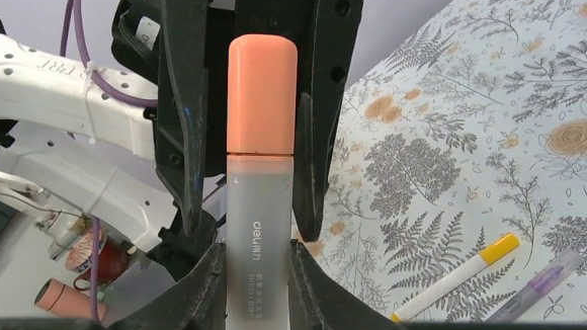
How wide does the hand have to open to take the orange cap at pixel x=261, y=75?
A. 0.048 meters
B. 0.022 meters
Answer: B
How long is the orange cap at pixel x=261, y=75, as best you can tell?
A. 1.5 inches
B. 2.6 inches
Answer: A
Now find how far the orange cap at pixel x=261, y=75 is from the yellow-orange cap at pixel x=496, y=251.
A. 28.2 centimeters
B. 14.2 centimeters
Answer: A
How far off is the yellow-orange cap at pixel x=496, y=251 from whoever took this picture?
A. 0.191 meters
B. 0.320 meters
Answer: B
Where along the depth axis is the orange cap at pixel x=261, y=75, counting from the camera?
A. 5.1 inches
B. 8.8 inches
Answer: A
